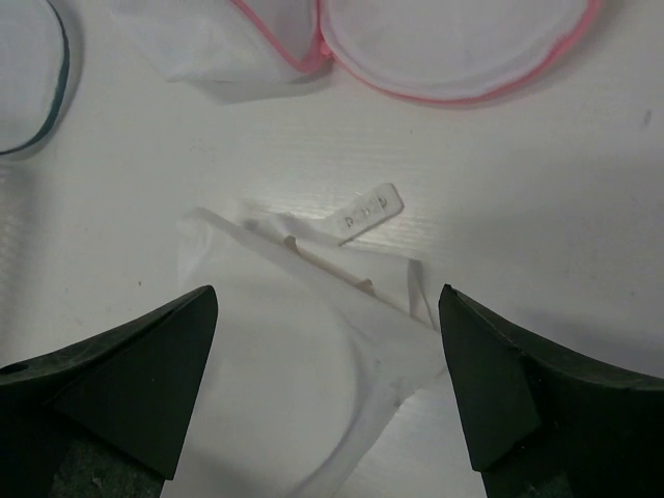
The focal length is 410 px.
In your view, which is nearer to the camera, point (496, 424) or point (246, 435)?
point (496, 424)

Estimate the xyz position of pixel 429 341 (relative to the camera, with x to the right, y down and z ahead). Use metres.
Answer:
(0.048, 0.051, 0.219)

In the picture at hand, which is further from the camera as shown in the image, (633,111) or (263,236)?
(263,236)

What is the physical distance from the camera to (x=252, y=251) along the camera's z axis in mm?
269

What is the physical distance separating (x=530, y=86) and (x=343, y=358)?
17.8 centimetres

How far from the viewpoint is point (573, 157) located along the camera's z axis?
196mm

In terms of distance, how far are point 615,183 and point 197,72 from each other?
0.25 meters

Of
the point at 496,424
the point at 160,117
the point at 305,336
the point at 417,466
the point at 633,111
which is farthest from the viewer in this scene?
the point at 160,117

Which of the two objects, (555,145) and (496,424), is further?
(555,145)

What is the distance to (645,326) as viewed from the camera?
0.592ft

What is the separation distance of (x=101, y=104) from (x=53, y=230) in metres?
0.12

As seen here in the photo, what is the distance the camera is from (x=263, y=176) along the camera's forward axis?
0.27m

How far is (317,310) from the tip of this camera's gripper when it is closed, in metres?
0.10

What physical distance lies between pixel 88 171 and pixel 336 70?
234mm

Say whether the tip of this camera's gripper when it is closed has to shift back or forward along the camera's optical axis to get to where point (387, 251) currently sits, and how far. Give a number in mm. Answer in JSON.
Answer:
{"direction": "forward", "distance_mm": 83}

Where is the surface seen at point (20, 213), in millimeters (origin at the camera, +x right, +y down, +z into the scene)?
(-301, -32, 378)

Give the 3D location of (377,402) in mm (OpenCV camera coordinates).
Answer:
(20, 87, 229)

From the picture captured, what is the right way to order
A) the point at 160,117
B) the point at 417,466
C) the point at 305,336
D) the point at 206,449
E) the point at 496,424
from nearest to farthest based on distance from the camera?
the point at 496,424 → the point at 417,466 → the point at 305,336 → the point at 206,449 → the point at 160,117

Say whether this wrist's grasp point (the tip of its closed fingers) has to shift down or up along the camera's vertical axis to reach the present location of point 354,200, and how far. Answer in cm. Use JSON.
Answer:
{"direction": "up", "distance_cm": 4.6}

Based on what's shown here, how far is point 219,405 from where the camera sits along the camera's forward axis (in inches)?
10.74

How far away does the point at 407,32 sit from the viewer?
223 mm

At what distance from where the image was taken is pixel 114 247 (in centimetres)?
32.3

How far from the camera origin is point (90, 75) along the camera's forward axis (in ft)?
1.14

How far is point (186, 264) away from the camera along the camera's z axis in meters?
0.29

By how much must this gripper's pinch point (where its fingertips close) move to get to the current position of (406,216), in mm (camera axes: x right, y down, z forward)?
(42, -36, 79)

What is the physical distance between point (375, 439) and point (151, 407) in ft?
0.52

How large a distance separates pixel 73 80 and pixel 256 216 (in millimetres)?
237
